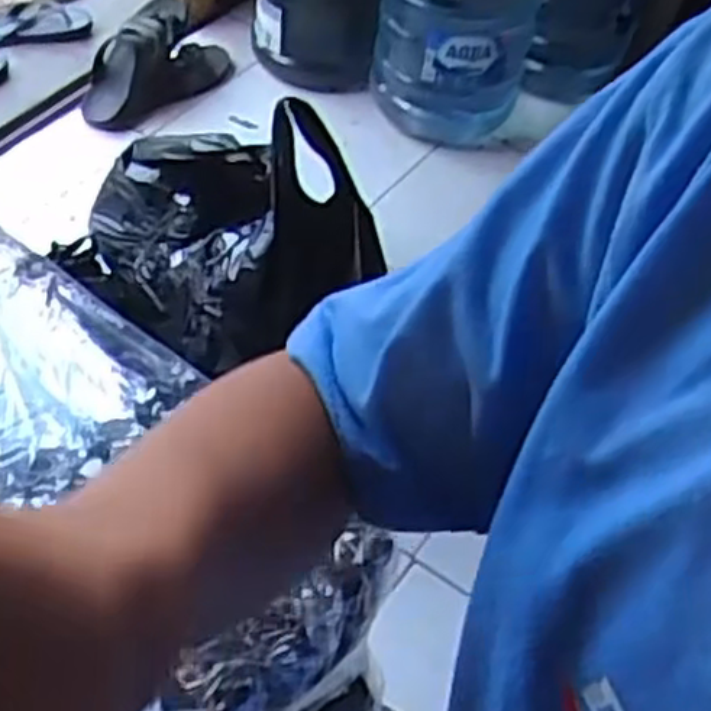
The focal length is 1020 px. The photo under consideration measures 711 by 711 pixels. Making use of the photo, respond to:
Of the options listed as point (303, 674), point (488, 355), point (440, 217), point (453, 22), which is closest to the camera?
point (488, 355)

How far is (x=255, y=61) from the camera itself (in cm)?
187.3

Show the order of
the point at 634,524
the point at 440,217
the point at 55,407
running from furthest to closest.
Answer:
the point at 440,217 → the point at 55,407 → the point at 634,524

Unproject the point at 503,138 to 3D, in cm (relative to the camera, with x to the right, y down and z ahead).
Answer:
(26.0, -38.4, 180.0)

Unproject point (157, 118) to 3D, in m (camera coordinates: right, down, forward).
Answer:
(-0.355, -0.425, 1.792)

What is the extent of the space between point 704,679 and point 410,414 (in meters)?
0.132

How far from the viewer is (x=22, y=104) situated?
181.9 cm

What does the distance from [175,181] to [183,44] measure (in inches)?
26.44

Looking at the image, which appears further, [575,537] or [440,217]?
[440,217]

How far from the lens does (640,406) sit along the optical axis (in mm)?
250

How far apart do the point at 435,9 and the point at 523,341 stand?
136.3 cm

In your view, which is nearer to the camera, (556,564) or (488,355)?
(556,564)

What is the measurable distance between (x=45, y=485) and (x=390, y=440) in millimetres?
313

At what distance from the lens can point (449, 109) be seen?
1711 mm

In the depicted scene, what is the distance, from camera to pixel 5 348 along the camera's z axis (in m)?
0.650

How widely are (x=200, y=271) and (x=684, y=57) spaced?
106.2cm

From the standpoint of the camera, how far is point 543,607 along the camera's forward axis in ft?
0.922

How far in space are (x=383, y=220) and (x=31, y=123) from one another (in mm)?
661

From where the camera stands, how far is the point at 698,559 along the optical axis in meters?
0.228

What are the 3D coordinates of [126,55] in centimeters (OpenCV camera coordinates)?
(-40.6, -53.2, 176.9)

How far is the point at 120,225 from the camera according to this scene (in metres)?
1.379

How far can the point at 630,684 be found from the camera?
0.253 metres

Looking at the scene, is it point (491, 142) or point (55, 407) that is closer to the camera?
point (55, 407)
